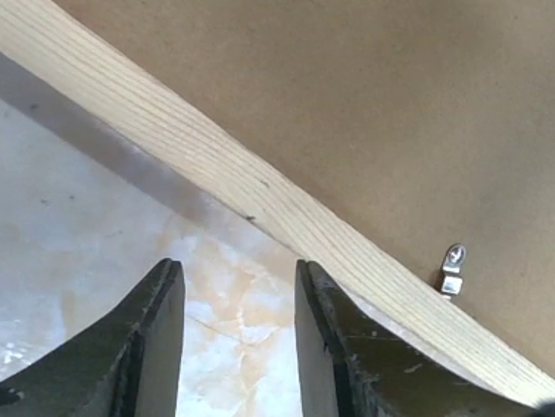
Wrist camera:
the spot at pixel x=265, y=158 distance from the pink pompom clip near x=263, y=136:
No pink pompom clip in this image.
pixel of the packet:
No packet in this image.
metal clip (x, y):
x=454, y=270
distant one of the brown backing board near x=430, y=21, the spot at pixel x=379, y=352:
The brown backing board near x=430, y=21.
